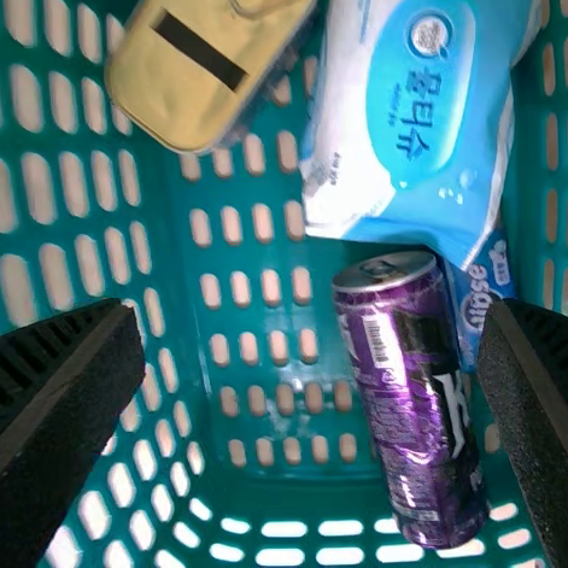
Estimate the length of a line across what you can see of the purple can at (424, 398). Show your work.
Actual span ≈ 5.0 cm
Edges: (366, 414), (463, 389)
Span in pixels = √((463 − 366)² + (414 − 389)²) = 100 px
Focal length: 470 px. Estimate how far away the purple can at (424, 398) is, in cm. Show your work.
Depth = focal length × actual span ÷ span in pixels = 470 × 5.0 ÷ 100 = 23.5 cm
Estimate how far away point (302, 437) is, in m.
0.29
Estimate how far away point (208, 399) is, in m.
0.29
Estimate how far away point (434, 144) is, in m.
0.20
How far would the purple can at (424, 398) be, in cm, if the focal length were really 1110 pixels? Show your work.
Depth = focal length × actual span ÷ span in pixels = 1110 × 5.0 ÷ 100 = 55.5 cm
